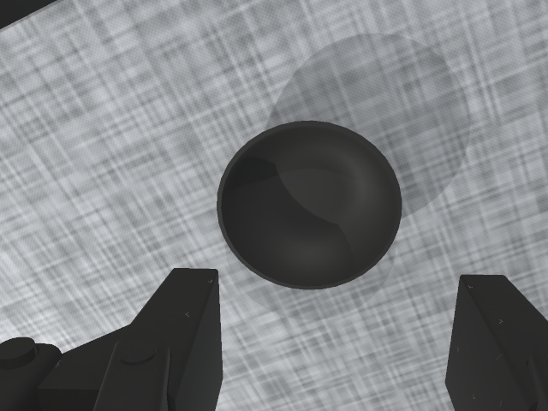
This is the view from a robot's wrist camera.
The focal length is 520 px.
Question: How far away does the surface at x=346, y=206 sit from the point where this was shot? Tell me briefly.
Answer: From where the picture was taken, the surface at x=346, y=206 is about 367 millimeters away.

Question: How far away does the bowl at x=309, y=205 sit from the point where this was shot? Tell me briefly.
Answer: From where the picture was taken, the bowl at x=309, y=205 is about 368 millimeters away.

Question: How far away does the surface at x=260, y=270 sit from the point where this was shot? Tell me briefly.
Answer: From where the picture was taken, the surface at x=260, y=270 is about 359 millimeters away.

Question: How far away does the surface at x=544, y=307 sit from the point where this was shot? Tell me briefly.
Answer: From where the picture was taken, the surface at x=544, y=307 is about 393 millimeters away.

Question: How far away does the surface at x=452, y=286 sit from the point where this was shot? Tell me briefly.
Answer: From where the picture was taken, the surface at x=452, y=286 is about 391 millimeters away.

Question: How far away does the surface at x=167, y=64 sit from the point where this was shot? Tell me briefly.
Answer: From where the picture was taken, the surface at x=167, y=64 is about 340 millimeters away.

